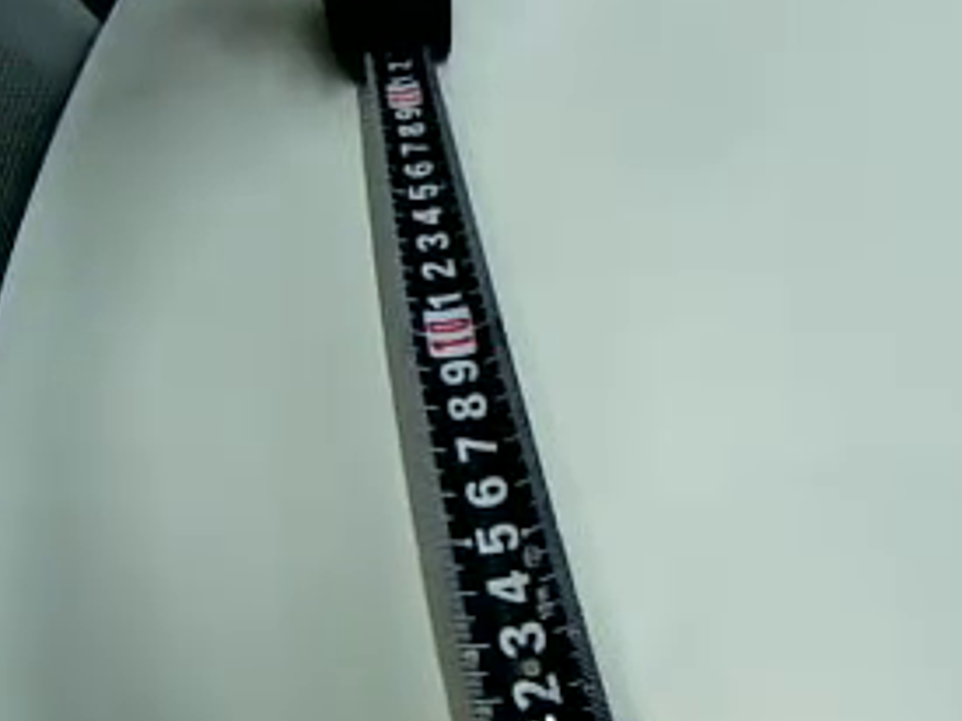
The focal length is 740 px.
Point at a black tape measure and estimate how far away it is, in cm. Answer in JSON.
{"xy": [501, 596], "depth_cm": 12.9}
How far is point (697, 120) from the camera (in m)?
0.221
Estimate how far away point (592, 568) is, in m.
0.147
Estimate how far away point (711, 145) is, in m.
0.214
